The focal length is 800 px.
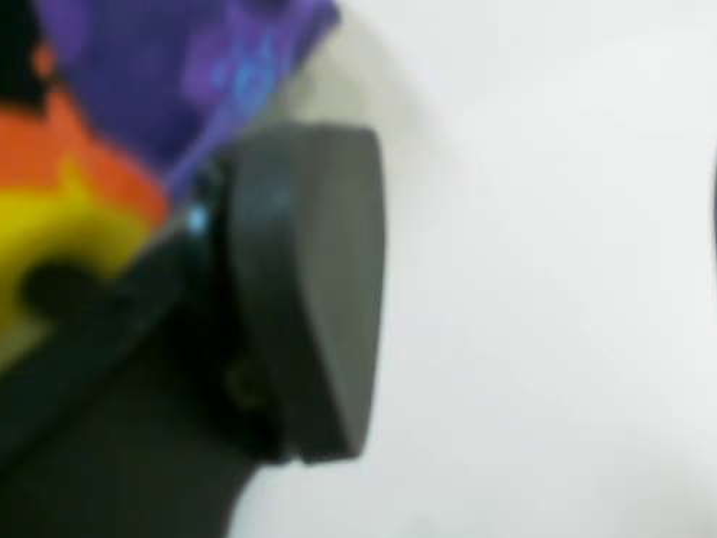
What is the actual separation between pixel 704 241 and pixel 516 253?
5.5cm

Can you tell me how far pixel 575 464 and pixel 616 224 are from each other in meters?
0.07

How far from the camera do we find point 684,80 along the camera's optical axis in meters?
0.22

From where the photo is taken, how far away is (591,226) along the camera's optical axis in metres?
0.22

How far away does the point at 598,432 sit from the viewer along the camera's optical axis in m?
0.21

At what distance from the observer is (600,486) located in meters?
0.21

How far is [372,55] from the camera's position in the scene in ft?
0.75

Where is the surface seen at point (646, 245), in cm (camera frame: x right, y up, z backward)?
(8.2, 0.6, -21.4)

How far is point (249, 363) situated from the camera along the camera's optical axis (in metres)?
0.09

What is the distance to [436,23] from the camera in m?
0.23

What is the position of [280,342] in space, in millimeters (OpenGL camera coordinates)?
(-7, -7, -86)

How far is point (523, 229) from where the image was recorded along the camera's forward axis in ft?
0.71

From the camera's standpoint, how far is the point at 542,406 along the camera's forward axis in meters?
0.21

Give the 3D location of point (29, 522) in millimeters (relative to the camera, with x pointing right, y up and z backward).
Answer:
(-24, -19, -68)

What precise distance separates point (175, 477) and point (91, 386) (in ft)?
0.05

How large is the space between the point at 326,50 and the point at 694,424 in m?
0.15

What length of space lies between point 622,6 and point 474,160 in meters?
0.07

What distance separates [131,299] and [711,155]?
18.2cm
